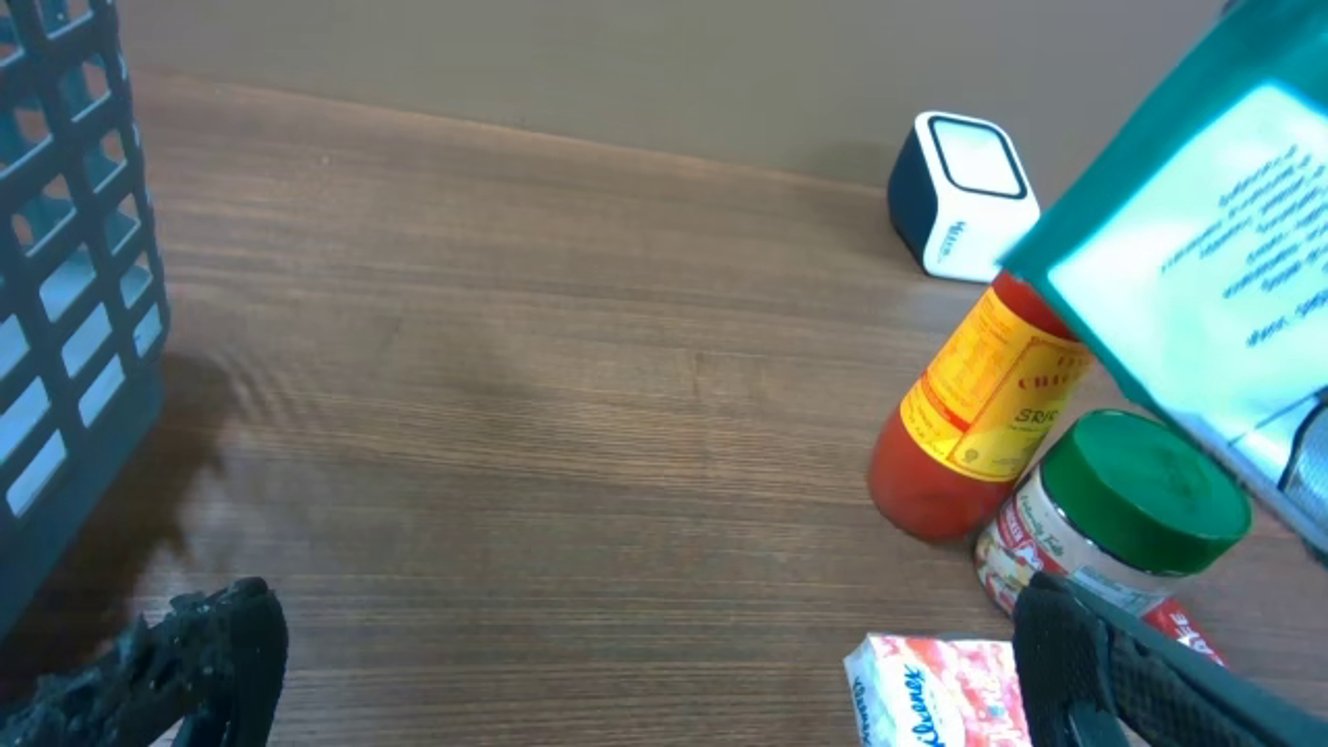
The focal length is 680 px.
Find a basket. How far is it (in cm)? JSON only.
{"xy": [86, 318], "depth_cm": 22.0}
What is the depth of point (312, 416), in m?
0.305
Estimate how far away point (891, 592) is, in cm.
29.4
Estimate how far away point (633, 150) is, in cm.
58.8
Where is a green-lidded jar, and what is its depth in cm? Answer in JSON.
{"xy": [1127, 511], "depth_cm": 24.0}
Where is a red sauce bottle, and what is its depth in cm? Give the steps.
Location: (970, 422)
Endpoints: (921, 376), (1033, 455)
Size in pixels = sqrt((1033 - 921)**2 + (455 - 376)**2) = 137 px
Actual size ~ 5.5 cm
Depth = focal length * actual size / size in pixels = 680 * 5.5 / 137 = 27.3 cm
